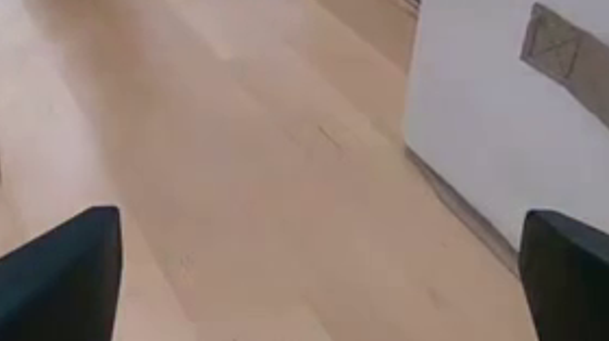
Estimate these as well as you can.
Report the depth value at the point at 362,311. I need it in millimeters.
304 millimeters.
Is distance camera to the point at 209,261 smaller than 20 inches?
Yep.
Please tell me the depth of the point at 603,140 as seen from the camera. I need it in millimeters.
257 millimeters.
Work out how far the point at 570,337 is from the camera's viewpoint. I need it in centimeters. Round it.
10 centimeters.
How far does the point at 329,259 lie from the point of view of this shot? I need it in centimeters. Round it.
33 centimeters.
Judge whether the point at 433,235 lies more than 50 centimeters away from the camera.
Nope.
